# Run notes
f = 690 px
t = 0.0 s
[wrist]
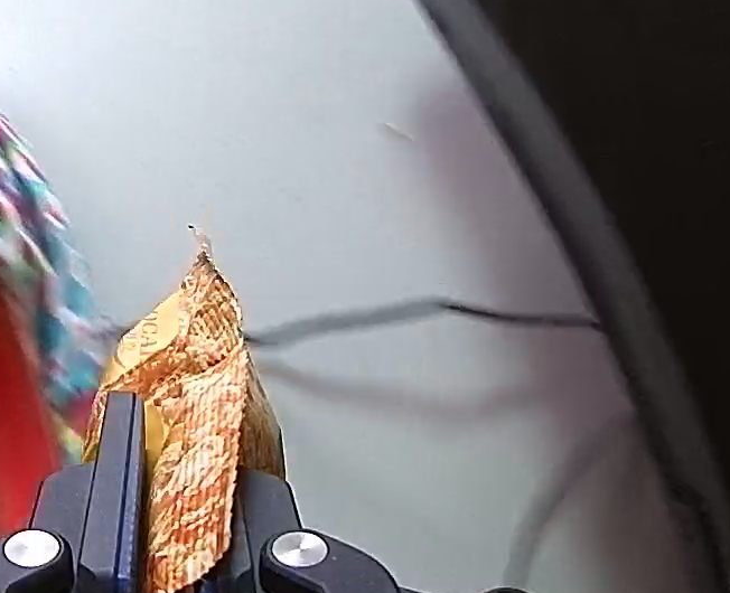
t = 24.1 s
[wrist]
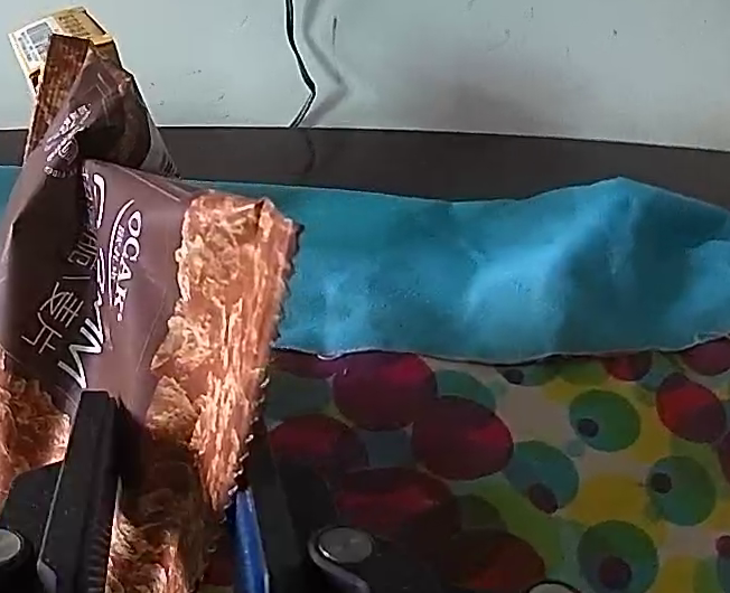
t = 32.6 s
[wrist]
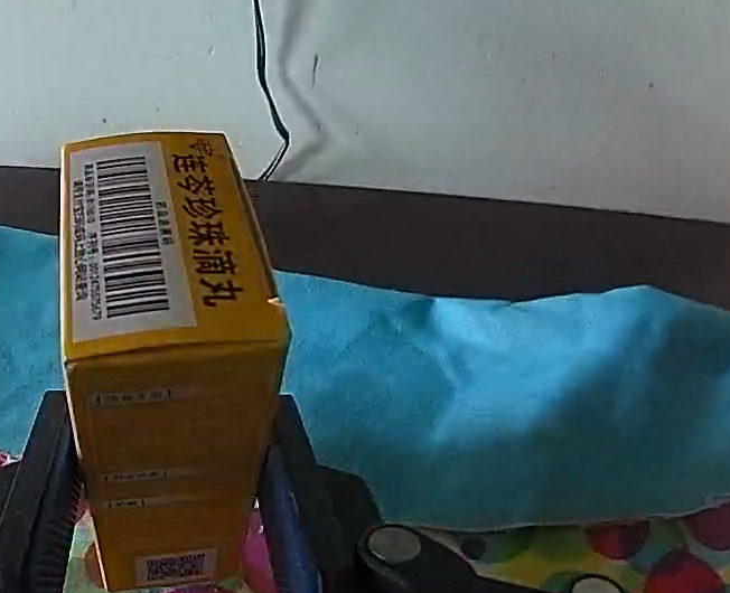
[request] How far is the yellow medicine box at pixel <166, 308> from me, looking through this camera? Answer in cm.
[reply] roughly 8.2 cm
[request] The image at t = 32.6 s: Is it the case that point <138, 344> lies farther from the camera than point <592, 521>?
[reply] no
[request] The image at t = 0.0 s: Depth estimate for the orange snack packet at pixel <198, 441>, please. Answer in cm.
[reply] roughly 9.9 cm
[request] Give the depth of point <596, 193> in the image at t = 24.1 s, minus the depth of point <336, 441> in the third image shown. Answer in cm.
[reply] 6.2 cm
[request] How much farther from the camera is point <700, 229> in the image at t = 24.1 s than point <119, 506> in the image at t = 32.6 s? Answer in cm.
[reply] 14.9 cm
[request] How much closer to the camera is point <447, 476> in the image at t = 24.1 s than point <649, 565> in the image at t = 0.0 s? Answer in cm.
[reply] 19.3 cm
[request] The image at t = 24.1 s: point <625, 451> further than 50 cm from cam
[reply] no
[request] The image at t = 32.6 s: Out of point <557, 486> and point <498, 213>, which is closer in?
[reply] point <557, 486>
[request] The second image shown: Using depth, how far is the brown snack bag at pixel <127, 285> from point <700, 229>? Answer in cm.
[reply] roughly 21.9 cm
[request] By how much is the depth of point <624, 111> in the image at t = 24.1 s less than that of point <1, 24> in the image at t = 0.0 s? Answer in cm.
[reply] 13.2 cm
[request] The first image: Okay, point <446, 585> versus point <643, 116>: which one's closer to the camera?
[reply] point <643, 116>
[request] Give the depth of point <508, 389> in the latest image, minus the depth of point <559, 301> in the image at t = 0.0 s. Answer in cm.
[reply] -20.8 cm
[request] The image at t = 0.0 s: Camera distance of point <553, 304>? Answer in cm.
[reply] roughly 39.5 cm
